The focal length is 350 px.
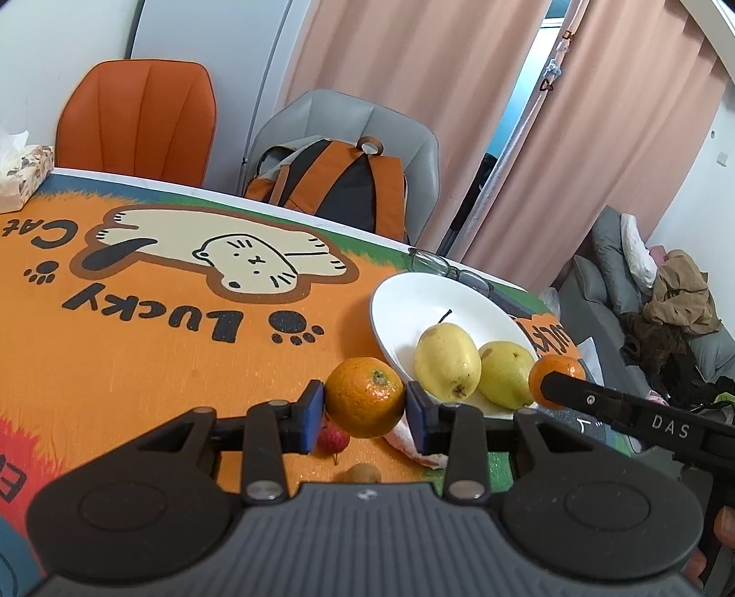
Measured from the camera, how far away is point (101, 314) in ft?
0.792

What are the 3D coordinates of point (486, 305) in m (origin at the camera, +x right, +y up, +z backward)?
(0.148, -0.008, -0.414)

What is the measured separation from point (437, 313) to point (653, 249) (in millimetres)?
2374

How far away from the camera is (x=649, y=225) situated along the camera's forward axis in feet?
6.025

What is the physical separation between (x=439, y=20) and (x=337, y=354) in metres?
1.493

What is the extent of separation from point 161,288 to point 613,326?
205.0cm

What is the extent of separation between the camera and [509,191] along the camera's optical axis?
158.5cm

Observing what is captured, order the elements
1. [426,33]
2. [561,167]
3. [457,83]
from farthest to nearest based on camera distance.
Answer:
[561,167] > [457,83] > [426,33]

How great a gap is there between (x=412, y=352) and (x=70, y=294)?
348 mm

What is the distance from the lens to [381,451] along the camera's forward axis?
9.95 inches

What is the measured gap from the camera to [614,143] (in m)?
1.413

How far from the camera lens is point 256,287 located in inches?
13.71

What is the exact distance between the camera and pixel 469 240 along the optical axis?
1750 millimetres

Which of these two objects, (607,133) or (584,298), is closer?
(607,133)

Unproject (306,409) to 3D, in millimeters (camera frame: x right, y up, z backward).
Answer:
(-20, -36, -107)

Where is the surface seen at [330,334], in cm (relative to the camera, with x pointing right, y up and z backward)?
(-3.6, -3.5, -33.6)

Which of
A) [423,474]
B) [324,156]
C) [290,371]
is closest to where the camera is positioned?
[423,474]

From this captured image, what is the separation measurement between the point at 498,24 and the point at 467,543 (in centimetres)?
173.2

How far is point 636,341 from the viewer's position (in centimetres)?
138.6

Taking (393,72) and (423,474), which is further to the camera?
(393,72)

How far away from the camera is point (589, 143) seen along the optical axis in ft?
4.632

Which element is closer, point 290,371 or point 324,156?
point 290,371

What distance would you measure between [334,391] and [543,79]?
174.1cm
